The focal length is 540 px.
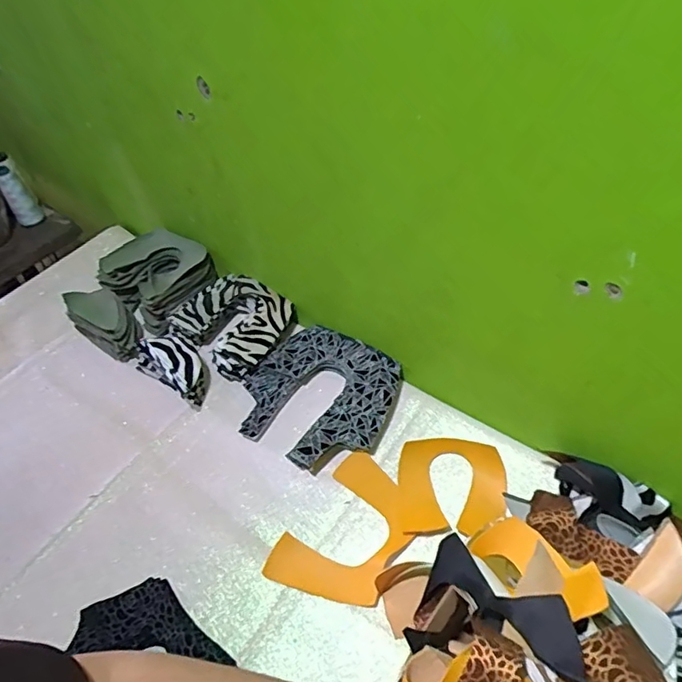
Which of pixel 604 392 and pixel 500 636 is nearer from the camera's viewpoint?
pixel 500 636

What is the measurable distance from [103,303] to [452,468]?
21.42 inches

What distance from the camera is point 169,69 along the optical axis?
755 millimetres

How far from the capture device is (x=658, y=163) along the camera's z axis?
369 millimetres

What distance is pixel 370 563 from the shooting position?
1.899 ft

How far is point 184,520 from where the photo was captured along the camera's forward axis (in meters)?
0.636

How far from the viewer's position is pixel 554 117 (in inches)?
15.69

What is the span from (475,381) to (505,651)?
1.056 feet

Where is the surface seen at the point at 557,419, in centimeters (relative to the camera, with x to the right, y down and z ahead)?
(24.1, 8.8, 60.3)

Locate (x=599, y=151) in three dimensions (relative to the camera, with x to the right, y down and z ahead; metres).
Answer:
(0.188, -0.138, 0.395)

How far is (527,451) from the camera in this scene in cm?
65.8

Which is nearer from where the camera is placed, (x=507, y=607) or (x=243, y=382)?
(x=507, y=607)

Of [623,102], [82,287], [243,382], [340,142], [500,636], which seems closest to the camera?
[623,102]

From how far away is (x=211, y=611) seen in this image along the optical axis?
572 millimetres

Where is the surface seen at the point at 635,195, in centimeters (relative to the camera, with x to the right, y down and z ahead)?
(21.3, -10.5, 39.3)

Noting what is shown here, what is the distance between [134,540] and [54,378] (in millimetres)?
323

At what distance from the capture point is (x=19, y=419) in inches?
30.28

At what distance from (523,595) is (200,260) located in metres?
0.640

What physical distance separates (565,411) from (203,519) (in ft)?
1.405

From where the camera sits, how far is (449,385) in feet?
2.308

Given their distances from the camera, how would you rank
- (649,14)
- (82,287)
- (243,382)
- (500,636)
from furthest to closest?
(82,287)
(243,382)
(500,636)
(649,14)

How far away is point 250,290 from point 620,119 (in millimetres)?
566

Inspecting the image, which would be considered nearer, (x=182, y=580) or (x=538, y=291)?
(x=538, y=291)
